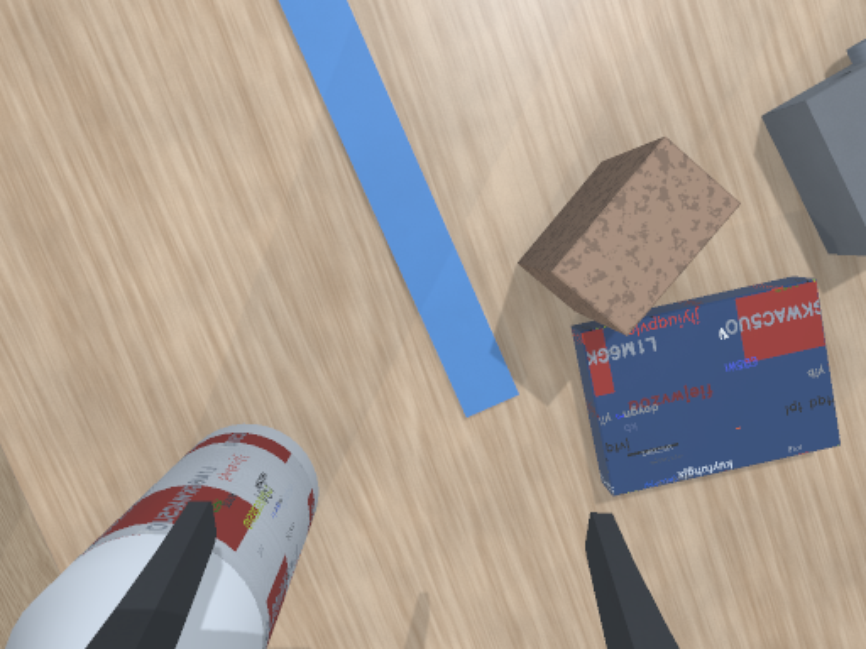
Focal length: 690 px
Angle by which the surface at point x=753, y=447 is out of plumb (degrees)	90
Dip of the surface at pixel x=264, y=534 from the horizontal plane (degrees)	90
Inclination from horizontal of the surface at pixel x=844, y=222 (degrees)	90
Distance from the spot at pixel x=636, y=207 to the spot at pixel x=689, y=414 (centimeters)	12
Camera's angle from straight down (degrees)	7
